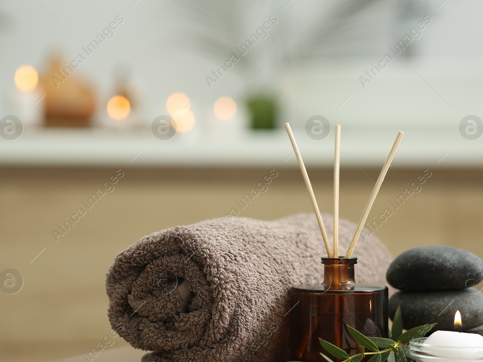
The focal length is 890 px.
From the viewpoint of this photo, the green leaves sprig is 23.8 in away.
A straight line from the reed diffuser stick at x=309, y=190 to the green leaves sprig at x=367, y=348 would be 4.7 in long.
